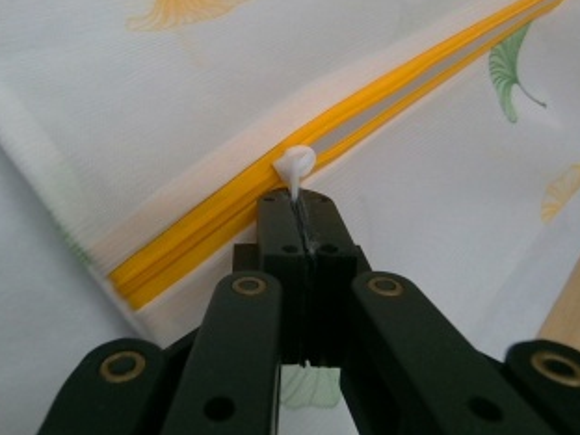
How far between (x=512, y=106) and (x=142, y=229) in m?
0.204

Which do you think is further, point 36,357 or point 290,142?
point 290,142

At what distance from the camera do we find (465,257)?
0.187 meters

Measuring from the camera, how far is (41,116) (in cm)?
8.9

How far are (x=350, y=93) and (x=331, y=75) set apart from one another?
0.010 meters

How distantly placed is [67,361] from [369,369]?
65 millimetres

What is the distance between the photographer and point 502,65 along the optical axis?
0.725ft

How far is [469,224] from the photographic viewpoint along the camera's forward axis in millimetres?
191

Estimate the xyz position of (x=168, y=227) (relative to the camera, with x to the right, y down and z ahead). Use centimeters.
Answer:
(-3.2, 0.3, 10.5)

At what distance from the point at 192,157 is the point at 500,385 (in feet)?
0.299

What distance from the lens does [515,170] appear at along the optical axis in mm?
215

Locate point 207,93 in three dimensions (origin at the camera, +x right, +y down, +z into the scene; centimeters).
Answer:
(-2.6, -3.8, 12.3)

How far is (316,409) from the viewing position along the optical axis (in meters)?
0.126

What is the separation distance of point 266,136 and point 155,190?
0.045 metres

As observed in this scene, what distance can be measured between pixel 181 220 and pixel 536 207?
0.195 meters

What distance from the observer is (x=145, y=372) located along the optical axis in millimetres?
56

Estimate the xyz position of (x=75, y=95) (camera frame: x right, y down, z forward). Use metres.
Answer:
(-0.053, -0.030, 0.094)

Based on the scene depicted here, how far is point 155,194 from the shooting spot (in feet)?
0.343

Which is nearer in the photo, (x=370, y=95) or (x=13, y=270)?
(x=13, y=270)

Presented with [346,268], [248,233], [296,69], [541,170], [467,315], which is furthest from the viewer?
[541,170]

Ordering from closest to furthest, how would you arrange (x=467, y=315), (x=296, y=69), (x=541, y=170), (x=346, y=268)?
(x=346, y=268) < (x=296, y=69) < (x=467, y=315) < (x=541, y=170)

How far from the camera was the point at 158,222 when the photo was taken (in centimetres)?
10.3

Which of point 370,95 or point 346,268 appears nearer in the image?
point 346,268
